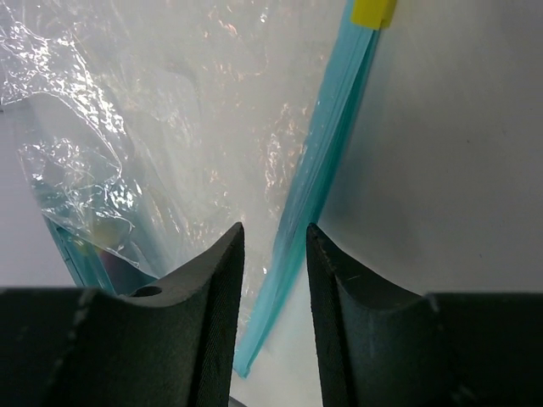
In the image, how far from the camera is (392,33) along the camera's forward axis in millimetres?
114

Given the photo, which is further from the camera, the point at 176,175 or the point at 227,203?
the point at 176,175

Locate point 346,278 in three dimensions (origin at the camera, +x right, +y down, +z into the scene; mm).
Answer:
(20, 23, 95)

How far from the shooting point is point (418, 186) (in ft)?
0.41

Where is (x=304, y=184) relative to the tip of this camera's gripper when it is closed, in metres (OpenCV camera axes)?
(0.015, -0.023, 0.014)

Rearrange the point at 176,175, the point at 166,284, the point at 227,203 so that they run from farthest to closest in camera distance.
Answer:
the point at 176,175, the point at 227,203, the point at 166,284

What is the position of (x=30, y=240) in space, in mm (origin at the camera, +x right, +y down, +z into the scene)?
(-593, 108, 797)

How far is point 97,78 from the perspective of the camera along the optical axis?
28.2 cm

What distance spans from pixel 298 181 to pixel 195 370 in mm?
116

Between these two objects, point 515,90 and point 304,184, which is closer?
point 515,90

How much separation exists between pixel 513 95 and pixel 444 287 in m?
0.07

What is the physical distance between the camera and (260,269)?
0.23m

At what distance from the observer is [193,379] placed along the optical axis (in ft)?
0.21

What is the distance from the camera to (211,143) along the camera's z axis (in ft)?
0.70

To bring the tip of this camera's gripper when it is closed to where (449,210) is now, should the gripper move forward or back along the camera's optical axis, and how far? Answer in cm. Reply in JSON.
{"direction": "back", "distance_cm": 2.9}

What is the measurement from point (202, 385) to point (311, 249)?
77 millimetres

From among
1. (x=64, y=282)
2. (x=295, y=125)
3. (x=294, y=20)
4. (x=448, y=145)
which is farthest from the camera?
(x=64, y=282)

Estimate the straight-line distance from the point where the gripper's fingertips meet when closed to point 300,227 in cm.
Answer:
2.8

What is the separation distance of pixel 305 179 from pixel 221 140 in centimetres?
7.1

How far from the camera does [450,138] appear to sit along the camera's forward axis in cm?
11.2

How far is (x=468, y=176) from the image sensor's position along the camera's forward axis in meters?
0.11

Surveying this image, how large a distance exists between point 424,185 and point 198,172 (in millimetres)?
160

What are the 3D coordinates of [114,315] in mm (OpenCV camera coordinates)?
(-18, 13, 37)

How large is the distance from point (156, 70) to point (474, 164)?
208mm

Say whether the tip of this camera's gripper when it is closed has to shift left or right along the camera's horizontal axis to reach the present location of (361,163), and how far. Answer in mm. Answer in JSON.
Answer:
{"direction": "right", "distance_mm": 37}

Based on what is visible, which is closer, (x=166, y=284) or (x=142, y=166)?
(x=166, y=284)

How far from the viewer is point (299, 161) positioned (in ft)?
0.55
